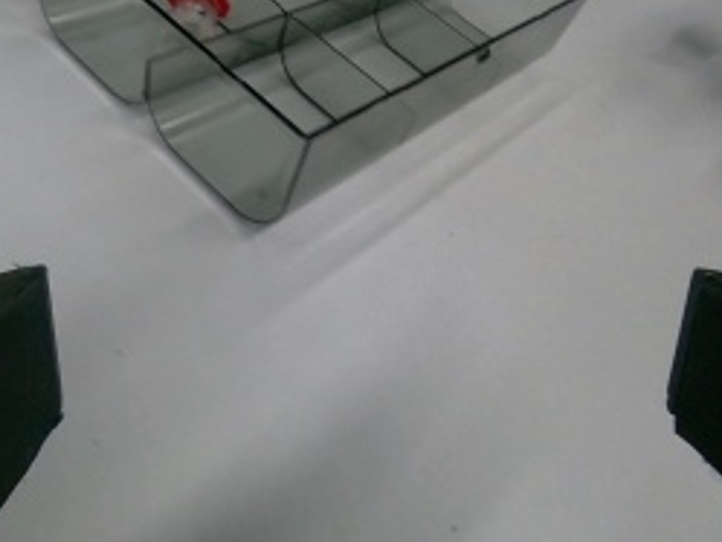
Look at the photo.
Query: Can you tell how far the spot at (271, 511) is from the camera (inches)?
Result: The camera is 5.9 in from the spot at (271, 511).
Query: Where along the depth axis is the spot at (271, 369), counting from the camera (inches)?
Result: Maybe 6.7 in.
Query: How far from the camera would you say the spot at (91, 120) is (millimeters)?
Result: 195 mm or so.
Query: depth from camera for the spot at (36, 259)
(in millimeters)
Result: I'd estimate 162 mm.
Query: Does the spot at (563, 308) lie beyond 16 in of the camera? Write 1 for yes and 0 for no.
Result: 0
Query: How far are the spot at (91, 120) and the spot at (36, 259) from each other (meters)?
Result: ~0.056 m
